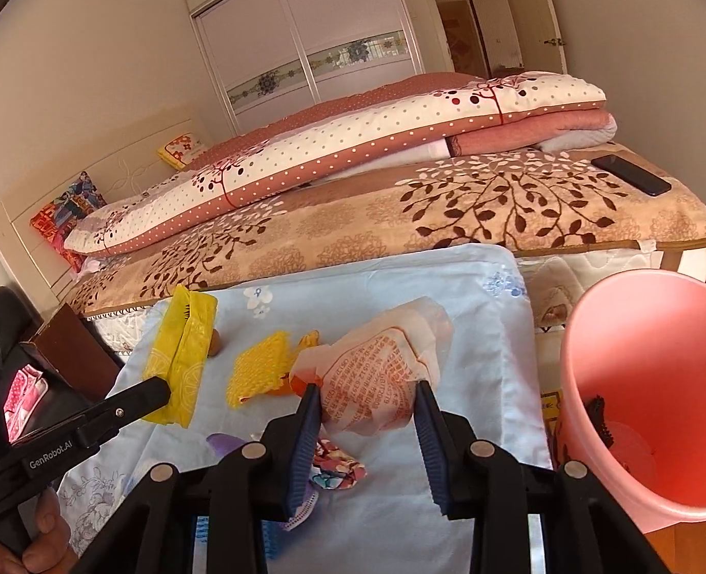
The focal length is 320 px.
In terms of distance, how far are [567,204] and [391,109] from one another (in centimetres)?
36.0

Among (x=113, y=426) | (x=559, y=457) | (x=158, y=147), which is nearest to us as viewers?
(x=113, y=426)

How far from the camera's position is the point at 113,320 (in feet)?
2.323

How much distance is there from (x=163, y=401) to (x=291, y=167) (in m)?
0.561

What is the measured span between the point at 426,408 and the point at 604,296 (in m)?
0.215

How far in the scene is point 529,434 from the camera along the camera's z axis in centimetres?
16.7

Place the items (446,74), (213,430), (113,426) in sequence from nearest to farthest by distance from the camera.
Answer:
1. (113,426)
2. (213,430)
3. (446,74)

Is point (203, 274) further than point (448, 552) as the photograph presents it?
Yes

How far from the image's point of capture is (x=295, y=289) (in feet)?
1.227

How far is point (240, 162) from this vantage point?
665mm

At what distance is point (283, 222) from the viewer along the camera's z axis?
561mm

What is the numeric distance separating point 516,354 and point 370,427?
0.545 ft

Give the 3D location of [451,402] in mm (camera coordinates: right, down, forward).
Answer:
(72, 84, 211)

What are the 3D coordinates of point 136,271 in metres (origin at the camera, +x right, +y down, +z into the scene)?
(-0.578, -0.054, 0.701)

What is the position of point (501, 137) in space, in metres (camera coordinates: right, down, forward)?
(0.278, -0.293, 0.508)

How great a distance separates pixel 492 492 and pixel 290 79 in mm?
2872

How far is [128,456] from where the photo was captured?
0.245 m

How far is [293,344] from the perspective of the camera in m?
0.315

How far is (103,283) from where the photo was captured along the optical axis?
0.774m

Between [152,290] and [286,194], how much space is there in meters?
0.365

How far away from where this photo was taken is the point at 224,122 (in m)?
2.419

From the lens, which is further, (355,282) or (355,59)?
(355,59)

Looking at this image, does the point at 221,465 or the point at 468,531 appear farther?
the point at 468,531
